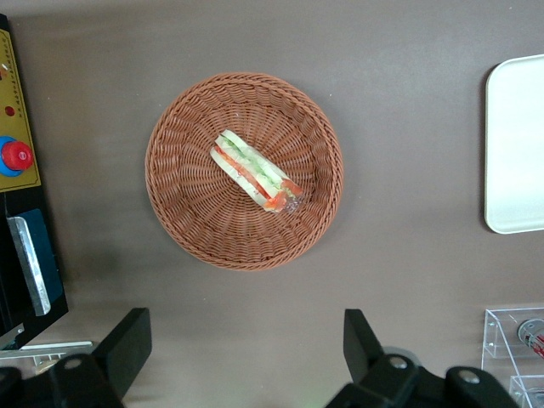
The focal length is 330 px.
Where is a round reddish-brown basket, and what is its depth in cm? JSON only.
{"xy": [188, 195], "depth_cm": 53.9}
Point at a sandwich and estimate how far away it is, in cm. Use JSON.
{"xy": [253, 171], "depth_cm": 43.6}
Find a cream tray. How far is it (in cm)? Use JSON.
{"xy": [518, 144], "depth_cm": 50.1}
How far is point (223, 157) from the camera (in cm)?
47.6
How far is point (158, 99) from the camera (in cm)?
51.8
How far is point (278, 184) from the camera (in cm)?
41.7
